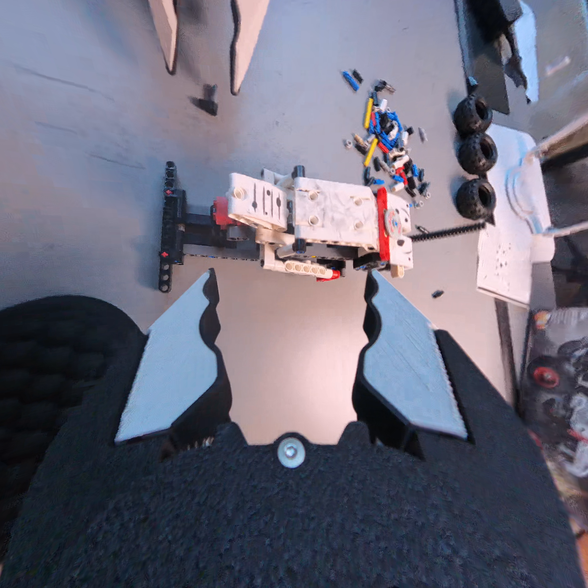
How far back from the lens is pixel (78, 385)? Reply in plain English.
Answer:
Around 15.2 cm.
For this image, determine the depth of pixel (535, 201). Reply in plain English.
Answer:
Looks like 40.9 cm.
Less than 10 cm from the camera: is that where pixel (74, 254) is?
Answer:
nope
